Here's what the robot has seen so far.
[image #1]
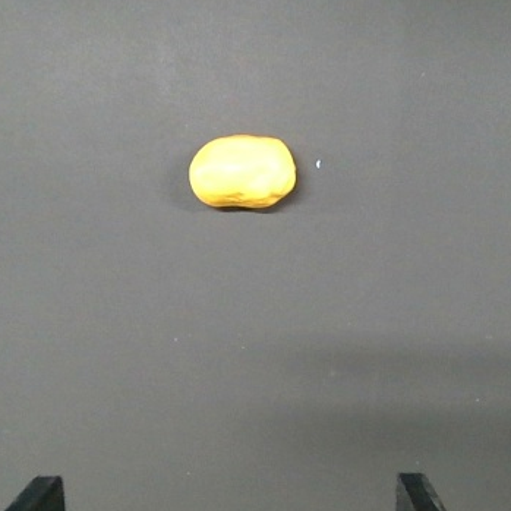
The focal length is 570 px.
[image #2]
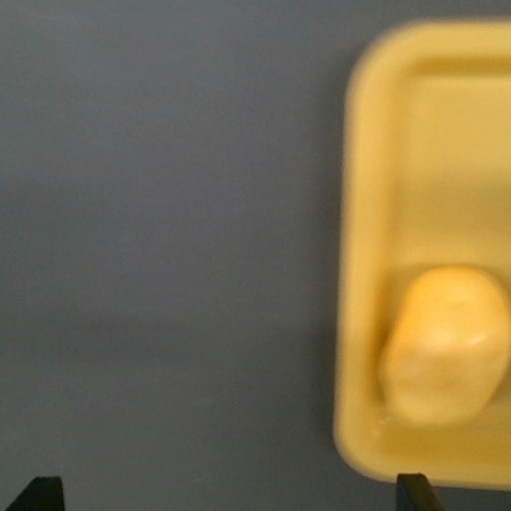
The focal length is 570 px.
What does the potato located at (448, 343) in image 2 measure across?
6.5 centimeters.

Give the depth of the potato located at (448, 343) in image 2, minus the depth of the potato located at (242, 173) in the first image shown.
-18.8 centimeters.

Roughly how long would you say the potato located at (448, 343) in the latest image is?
9.6 centimeters.

